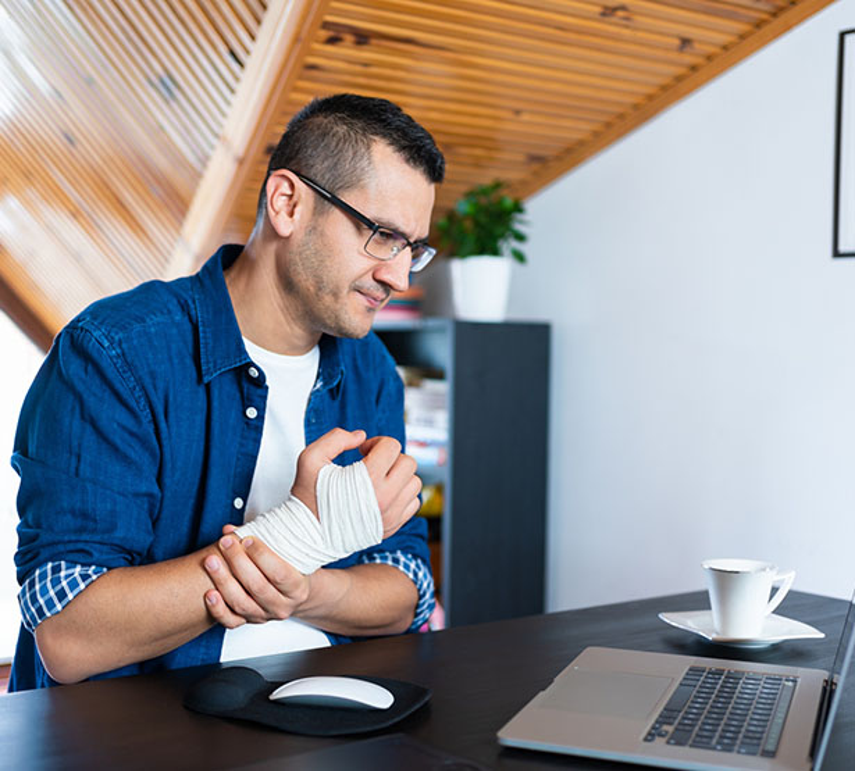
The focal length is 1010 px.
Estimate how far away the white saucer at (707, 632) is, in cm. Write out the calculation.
Opposite edges: (671, 626), (824, 634)
True size ≈ 20.0 cm
Apparent size = √((824 - 671)² + (634 - 626)²) = 153 px
Distance from the camera = focal length · true size / apparent size = 1010 · 20.0 / 153 = 132.0 cm
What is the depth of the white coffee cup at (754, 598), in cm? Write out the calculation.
Opposite edges: (706, 572), (795, 573)
True size ≈ 11.2 cm
Apparent size = √((795 - 706)² + (573 - 572)²) = 89 px
Distance from the camera = focal length · true size / apparent size = 1010 · 11.2 / 89 = 127.1 cm
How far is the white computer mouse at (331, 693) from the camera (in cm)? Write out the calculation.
Opposite edges: (271, 693), (394, 700)
True size ≈ 12.1 cm
Apparent size = √((394 - 271)² + (700 - 693)²) = 123 px
Distance from the camera = focal length · true size / apparent size = 1010 · 12.1 / 123 = 99.4 cm
